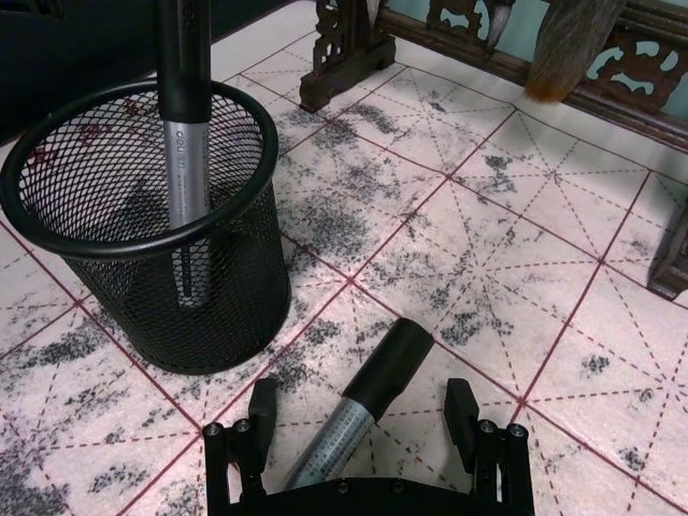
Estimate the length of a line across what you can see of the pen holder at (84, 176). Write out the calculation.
Physical span ≈ 12.4 cm
Edge pixels: (74, 102), (285, 315)
Span in the image = √((285 − 74)² + (315 − 102)²) = 300 px
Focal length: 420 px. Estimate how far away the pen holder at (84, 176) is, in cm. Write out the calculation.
Distance from the camera = focal length × physical span ÷ span in the image = 420 × 12.4 ÷ 300 = 17.4 cm
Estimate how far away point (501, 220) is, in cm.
24.9
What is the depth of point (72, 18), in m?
0.35
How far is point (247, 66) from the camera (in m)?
0.34
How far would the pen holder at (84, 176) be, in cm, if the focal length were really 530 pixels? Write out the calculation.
Distance from the camera = focal length × physical span ÷ span in the image = 530 × 12.4 ÷ 300 = 21.9 cm
